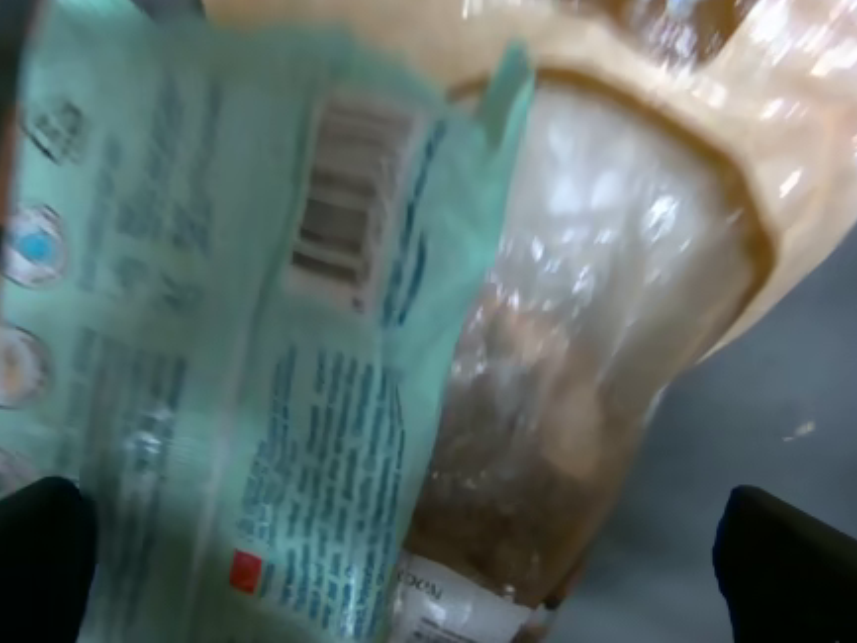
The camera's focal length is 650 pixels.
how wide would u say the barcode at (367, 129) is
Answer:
0.012 meters
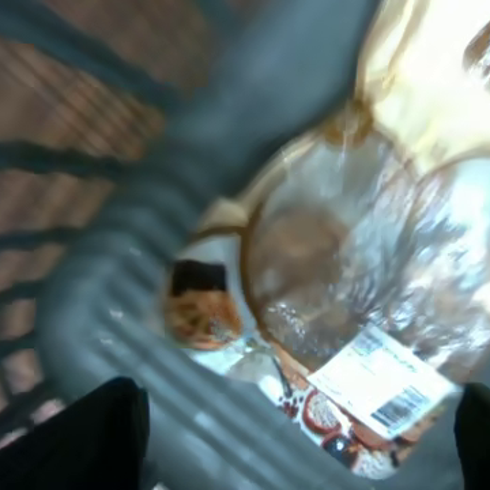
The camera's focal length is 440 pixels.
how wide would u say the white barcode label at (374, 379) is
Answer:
0.046 meters
